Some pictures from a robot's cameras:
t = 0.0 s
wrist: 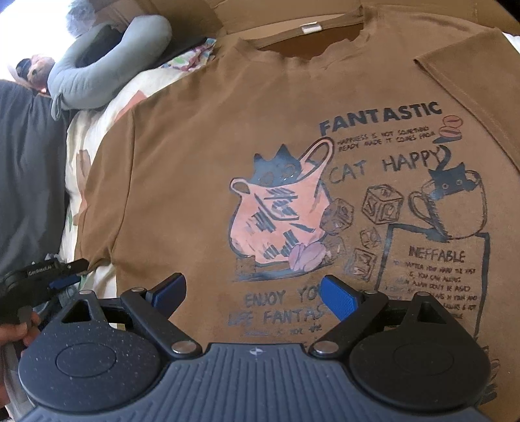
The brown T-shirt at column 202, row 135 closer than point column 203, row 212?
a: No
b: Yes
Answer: a
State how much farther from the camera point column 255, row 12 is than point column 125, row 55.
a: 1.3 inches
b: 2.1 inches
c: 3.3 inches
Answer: b
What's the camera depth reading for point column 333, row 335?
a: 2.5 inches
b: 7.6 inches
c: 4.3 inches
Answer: a
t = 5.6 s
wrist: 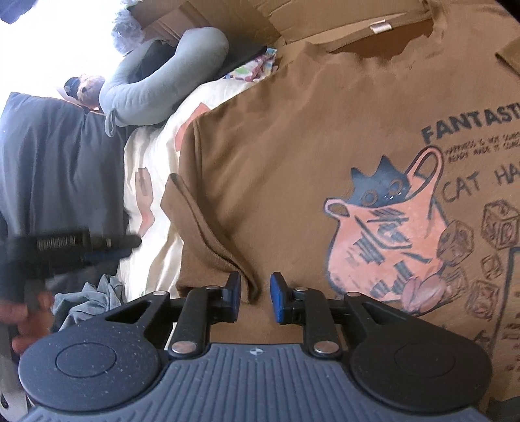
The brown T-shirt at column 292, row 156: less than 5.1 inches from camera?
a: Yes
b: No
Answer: b
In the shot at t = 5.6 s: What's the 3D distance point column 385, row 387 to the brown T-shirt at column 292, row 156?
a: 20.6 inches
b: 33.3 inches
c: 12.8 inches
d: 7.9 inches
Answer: d
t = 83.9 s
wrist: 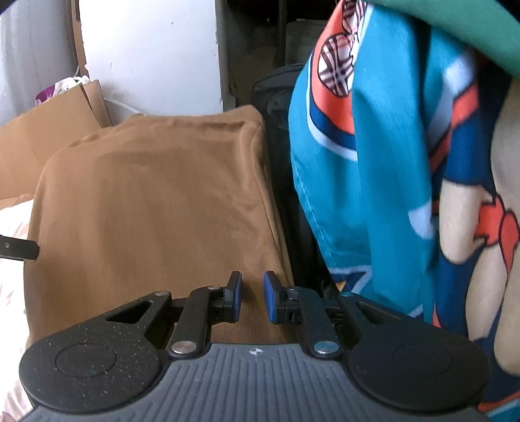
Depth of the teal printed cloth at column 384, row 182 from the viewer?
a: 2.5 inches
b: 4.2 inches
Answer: b
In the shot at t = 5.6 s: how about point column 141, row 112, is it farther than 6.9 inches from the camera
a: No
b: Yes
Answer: b
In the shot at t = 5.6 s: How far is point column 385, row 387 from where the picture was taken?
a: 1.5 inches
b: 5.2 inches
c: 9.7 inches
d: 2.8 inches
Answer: a
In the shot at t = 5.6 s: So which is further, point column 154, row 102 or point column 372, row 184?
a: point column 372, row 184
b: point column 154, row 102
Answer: b
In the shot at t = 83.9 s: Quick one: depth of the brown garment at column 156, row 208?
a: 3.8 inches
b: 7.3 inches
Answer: b
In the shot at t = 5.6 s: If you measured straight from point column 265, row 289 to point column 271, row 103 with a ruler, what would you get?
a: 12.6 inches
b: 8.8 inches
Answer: b
